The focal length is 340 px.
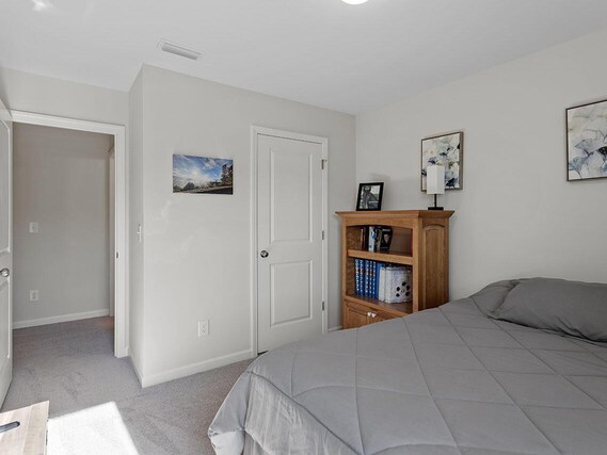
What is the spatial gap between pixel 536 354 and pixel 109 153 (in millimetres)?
4602

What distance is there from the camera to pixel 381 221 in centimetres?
289

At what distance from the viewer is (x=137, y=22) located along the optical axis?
1.95 meters

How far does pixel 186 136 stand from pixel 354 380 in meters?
2.22

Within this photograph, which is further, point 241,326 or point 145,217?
point 241,326

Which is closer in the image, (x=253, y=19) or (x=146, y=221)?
(x=253, y=19)

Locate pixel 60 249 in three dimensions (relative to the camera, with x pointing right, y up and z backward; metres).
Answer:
(-2.88, -0.26, -4.00)

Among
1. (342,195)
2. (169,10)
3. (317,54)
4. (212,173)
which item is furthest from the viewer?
(342,195)

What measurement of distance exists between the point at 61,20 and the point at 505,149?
2954mm

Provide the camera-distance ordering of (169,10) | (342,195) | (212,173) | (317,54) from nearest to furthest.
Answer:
(169,10) → (317,54) → (212,173) → (342,195)

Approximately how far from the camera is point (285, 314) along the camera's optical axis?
3256 millimetres

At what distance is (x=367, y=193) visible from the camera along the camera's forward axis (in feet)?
11.2

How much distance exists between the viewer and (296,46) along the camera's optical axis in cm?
224

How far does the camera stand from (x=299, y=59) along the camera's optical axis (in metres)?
2.42

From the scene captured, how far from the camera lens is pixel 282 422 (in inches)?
48.6

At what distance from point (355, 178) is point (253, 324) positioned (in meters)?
1.87

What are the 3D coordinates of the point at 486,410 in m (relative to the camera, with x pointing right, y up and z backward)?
(0.55, -0.55, -1.03)

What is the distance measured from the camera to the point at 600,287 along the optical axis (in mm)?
1767

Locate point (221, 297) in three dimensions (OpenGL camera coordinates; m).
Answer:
(-0.69, -0.59, -2.87)

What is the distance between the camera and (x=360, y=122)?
3695 millimetres

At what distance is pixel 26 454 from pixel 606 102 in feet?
10.6

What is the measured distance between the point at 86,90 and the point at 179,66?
91 centimetres

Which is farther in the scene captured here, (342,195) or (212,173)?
(342,195)
